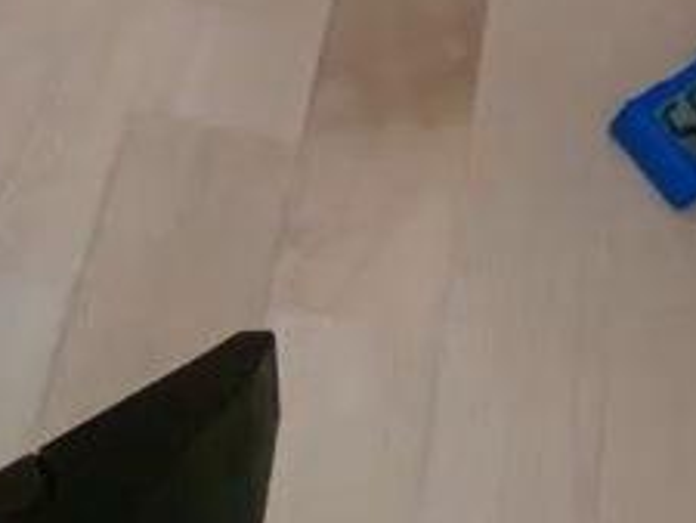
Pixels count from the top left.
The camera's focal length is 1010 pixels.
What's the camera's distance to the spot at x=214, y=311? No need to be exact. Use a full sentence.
In camera coordinates, the spot at x=214, y=311 has a depth of 260 mm.
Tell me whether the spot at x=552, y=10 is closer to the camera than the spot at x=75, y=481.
No.
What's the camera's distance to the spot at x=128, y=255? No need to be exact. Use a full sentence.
The spot at x=128, y=255 is at a depth of 261 mm.
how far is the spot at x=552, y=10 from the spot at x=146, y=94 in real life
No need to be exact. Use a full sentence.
The distance of the spot at x=146, y=94 from the spot at x=552, y=10 is about 130 mm.
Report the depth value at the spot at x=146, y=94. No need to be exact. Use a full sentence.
The distance between the lens and the spot at x=146, y=94 is 277 mm.
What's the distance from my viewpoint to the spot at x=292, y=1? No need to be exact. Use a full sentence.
The scene depth at the spot at x=292, y=1 is 296 mm.
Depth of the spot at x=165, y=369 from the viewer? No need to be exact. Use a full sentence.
The distance between the camera and the spot at x=165, y=369 comes out to 253 mm.
